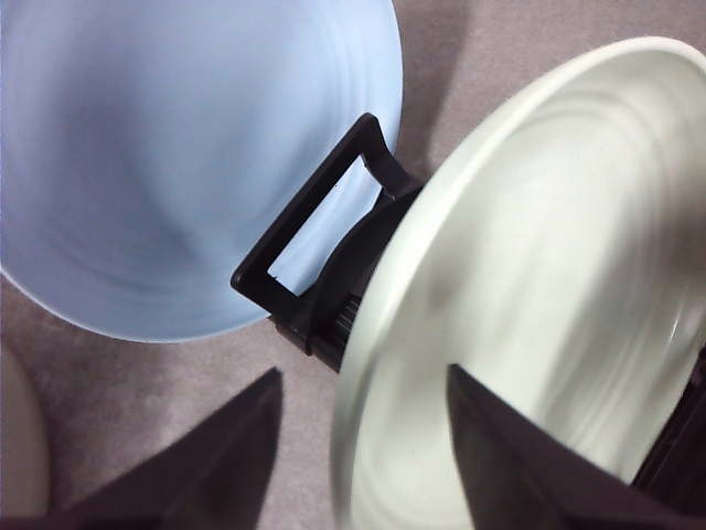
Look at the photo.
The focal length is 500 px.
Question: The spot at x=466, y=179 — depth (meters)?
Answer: Around 0.101 meters

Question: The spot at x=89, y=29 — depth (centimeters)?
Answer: Around 17.8 centimeters

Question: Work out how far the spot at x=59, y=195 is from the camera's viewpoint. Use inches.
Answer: Around 7.5 inches

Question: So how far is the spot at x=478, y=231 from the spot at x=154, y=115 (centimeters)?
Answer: Around 14.7 centimeters

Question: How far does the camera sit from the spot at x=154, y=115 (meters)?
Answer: Around 0.210 meters

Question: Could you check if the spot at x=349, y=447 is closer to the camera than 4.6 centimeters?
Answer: No

